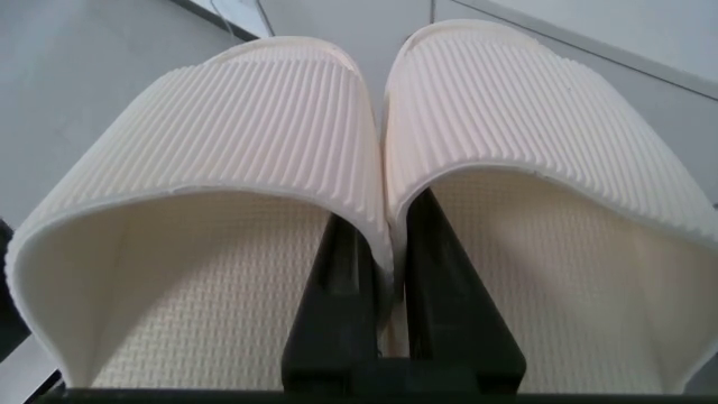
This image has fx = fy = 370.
the spot at (111, 30)-the spot at (706, 66) closer to camera = The spot at (706, 66).
depth to the spot at (585, 53) = 0.27m.
est. distance the spot at (182, 53) to the spot at (111, 30) = 0.39m.
the spot at (77, 57) depth value = 1.52m.
the spot at (635, 25) depth estimate = 0.26m.
lens-to-spot at (182, 53) distance = 1.42m.
straight-line distance the spot at (176, 17) to the spot at (706, 66) = 1.70m.
